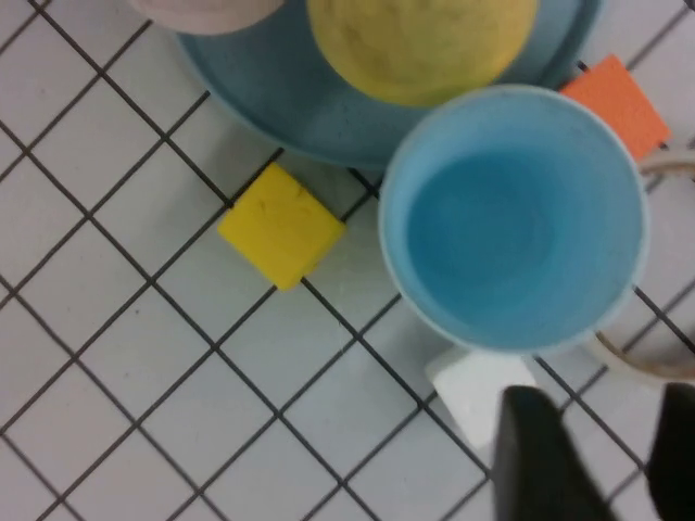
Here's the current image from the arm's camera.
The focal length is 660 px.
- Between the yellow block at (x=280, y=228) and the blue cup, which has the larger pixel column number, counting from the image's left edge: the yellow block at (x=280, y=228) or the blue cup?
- the blue cup
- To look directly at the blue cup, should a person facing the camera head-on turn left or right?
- left
